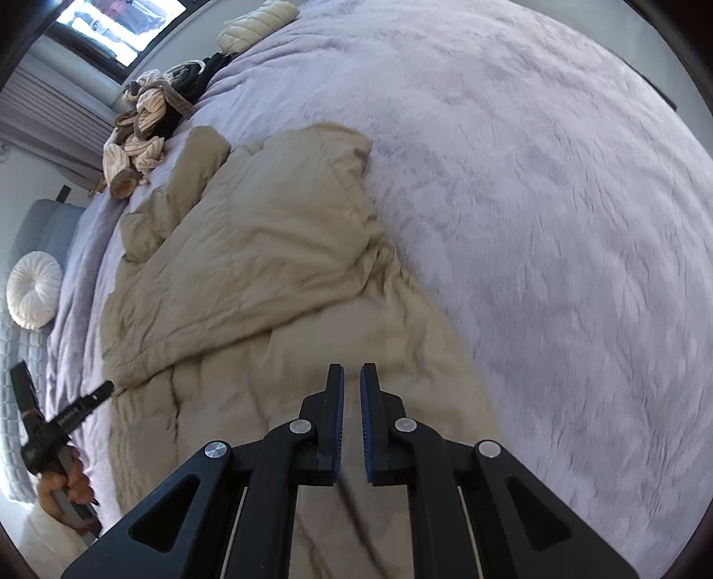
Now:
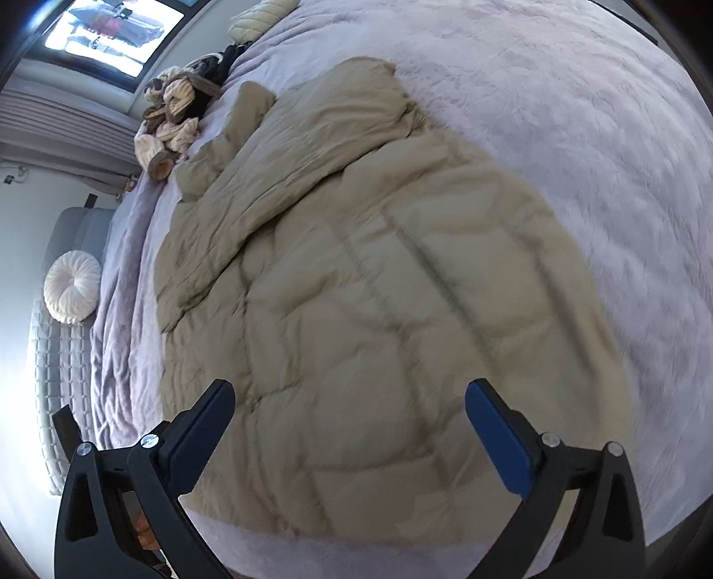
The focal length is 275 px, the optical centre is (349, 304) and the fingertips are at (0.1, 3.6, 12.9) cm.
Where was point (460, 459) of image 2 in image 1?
out of view
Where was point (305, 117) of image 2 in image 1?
[236, 227]
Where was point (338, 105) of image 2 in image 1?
[274, 227]
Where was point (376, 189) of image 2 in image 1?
[307, 379]
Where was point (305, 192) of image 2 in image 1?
[228, 343]
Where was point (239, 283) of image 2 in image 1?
[171, 400]
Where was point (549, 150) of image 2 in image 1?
[547, 346]
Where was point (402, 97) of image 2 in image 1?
[364, 225]
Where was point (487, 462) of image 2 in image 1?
out of view
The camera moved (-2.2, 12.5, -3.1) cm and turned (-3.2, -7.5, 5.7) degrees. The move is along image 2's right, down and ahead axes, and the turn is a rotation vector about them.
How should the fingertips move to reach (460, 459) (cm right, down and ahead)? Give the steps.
In image 1: out of view, so can't triangulate
Depth by eye ~ 12.4 cm
Right of the camera ~ 6.1 cm
Down from the camera ~ 8.5 cm
Offset = (right, down, depth) - fingertips = (6.1, 8.5, 12.4) - (0.1, 3.6, 12.9) = (6.0, 4.9, -0.5) cm
Between the fingers? no
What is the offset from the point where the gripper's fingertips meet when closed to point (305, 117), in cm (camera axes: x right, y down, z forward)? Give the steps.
In image 1: (236, 227)
Lens distortion: too large to triangulate
Depth by eye ~ 22.6 cm
Right of the camera ~ -4.4 cm
Down from the camera ~ -18.7 cm
Offset = (right, down, depth) - fingertips = (-4.4, -18.7, 22.6) - (0.1, 3.6, 12.9) = (-4.5, -22.3, 9.7) cm
Between the fingers? no
